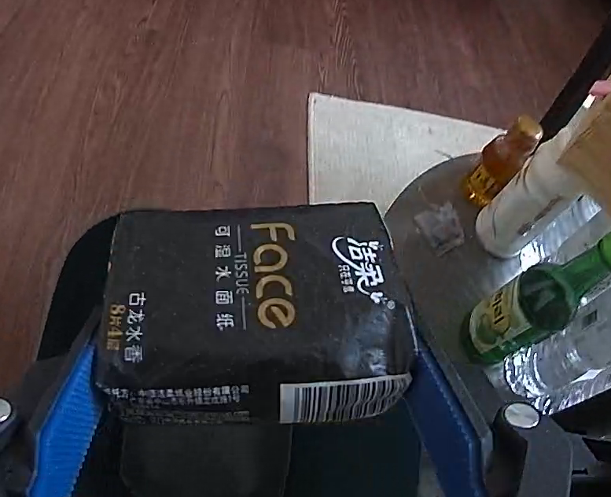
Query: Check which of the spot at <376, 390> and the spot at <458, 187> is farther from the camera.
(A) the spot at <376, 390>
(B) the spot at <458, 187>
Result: (B)
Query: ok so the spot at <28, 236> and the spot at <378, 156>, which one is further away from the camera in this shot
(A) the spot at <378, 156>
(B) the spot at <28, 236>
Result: (A)
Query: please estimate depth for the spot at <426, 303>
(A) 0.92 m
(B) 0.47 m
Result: (B)
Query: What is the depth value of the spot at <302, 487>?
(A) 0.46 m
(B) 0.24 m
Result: (A)
